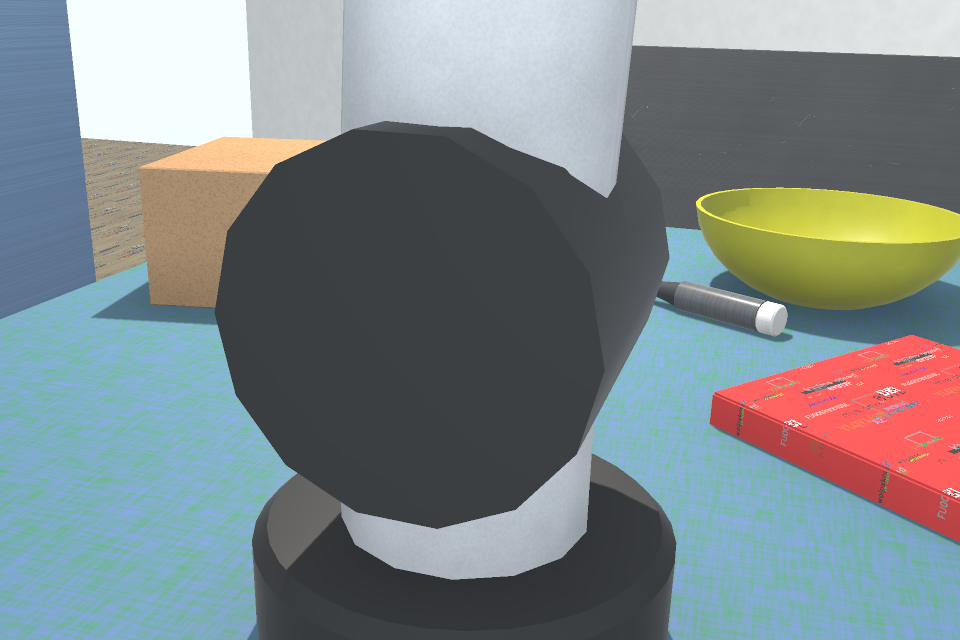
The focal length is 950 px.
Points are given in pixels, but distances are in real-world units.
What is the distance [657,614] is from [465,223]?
115 millimetres

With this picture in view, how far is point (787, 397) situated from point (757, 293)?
20.7 cm

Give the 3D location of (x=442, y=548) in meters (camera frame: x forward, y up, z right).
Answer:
(0.227, -0.055, -0.009)

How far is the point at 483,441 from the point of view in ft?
0.652

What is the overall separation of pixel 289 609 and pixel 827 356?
34.7 cm

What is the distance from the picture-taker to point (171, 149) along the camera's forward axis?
5505 millimetres

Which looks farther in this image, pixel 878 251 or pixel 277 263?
pixel 878 251

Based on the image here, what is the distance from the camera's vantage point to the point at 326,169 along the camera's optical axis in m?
0.192

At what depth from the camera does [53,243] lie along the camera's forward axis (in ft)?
2.950

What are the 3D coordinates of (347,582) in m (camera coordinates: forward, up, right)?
(0.227, -0.063, -0.032)

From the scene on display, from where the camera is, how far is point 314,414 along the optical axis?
210 mm

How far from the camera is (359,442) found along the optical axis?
0.685ft

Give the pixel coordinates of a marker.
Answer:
(725,306)

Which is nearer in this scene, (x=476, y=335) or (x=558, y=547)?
(x=476, y=335)

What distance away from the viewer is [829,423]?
37.2 centimetres

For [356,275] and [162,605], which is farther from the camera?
[162,605]

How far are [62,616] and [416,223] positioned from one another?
16.7cm

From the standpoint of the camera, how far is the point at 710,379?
0.453m
